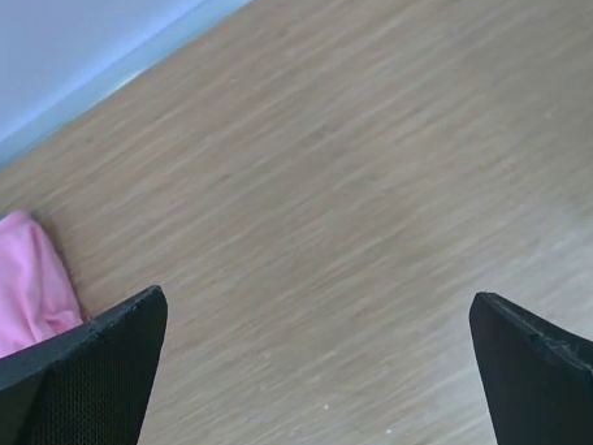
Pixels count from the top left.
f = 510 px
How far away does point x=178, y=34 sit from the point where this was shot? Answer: approx. 552 millimetres
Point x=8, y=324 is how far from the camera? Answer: approx. 467 millimetres
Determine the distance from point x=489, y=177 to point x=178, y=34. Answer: approx. 351 millimetres
